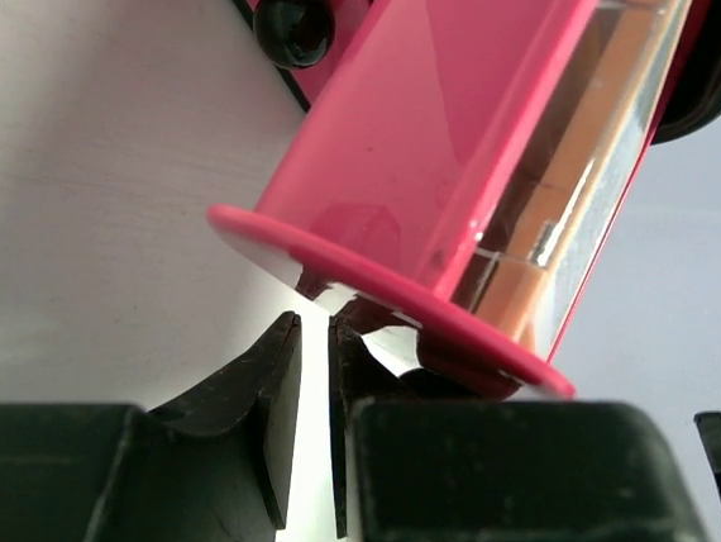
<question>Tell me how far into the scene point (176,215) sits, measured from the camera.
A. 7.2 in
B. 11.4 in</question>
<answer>A.</answer>
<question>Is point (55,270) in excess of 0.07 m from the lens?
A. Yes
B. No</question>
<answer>A.</answer>
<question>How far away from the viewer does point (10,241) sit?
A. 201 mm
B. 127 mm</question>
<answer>B.</answer>
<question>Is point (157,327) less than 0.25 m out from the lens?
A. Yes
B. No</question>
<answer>A.</answer>
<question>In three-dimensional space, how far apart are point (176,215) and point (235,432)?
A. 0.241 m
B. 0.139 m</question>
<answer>B.</answer>
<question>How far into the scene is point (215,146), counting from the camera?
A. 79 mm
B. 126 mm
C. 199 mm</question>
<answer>C.</answer>
